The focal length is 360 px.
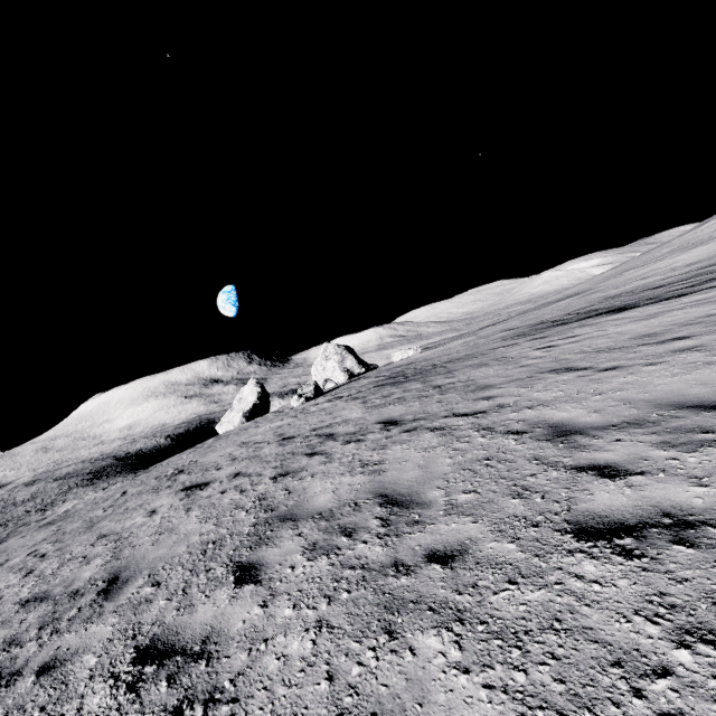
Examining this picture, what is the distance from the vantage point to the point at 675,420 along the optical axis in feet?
14.3

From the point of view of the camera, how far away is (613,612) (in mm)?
2285

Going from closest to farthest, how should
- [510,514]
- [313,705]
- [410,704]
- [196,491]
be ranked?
[410,704]
[313,705]
[510,514]
[196,491]

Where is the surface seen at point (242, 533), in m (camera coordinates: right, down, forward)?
(-1.70, 2.57, 5.26)

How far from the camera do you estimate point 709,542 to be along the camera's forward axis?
2.56 meters

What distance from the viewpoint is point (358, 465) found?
6.36 meters

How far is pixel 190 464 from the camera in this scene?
1419cm

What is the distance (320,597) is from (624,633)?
7.62 ft

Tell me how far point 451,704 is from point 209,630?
2375mm

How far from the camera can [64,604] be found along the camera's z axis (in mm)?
4973

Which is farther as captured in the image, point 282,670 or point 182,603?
point 182,603

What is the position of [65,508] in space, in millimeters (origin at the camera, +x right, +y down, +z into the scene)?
(-12877, 6623, 15758)

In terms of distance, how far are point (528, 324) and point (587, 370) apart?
14.5 metres

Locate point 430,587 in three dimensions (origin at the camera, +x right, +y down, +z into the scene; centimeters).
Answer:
(60, 191, 298)

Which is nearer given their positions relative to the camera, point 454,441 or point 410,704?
point 410,704

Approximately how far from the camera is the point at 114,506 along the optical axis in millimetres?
11148

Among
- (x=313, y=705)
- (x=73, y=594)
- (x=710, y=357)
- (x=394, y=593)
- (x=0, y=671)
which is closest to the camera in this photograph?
(x=313, y=705)

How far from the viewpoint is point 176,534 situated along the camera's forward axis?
20.1 feet

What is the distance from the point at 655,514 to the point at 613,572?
2.60 ft

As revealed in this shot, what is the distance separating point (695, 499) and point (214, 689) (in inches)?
163

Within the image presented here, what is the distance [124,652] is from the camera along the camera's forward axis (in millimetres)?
3438

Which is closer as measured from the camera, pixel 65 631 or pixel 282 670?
pixel 282 670

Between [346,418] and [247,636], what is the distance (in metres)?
8.20
